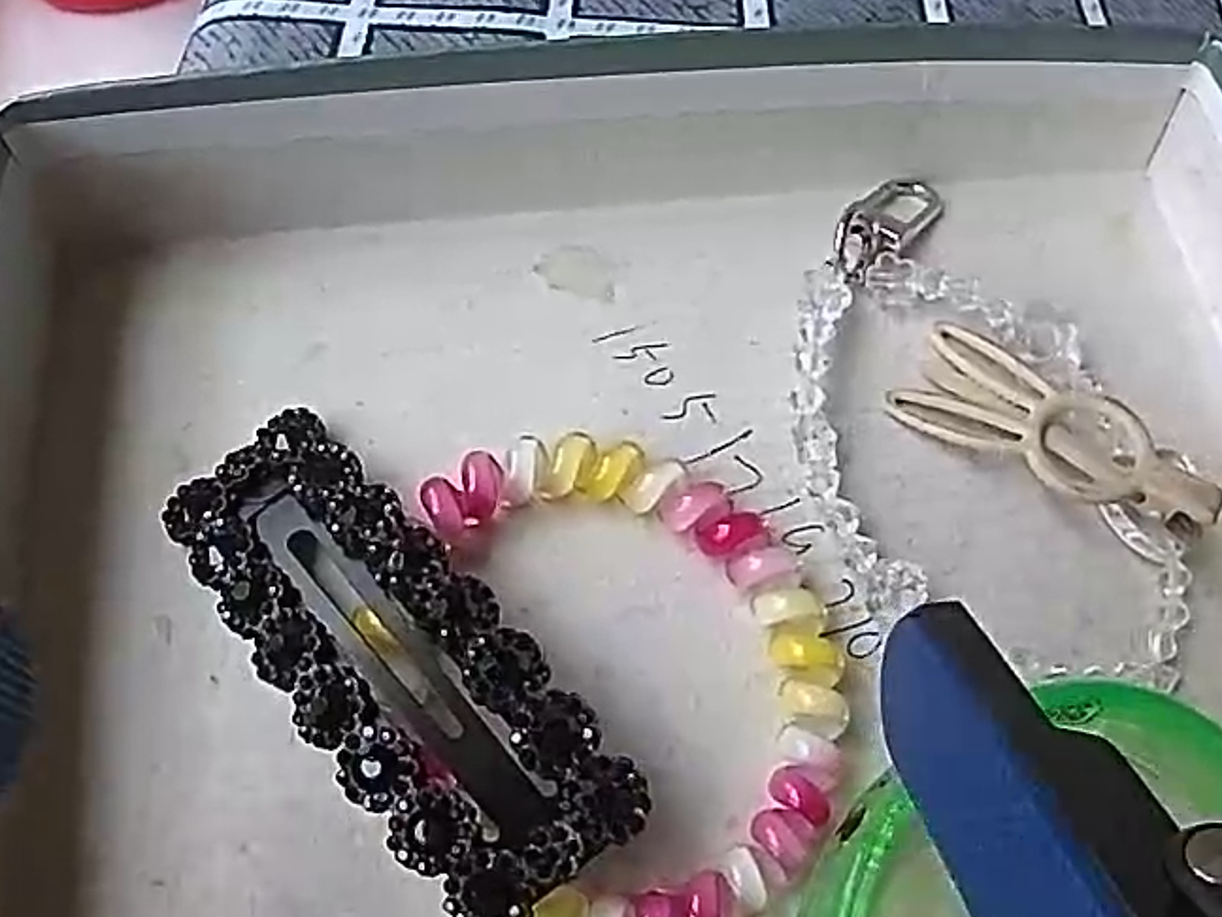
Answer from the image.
The width across the black hair clip at pixel <404, 674> works out to 2.9 centimeters.
The black hair clip at pixel <404, 674> is at a depth of 13.6 centimeters.
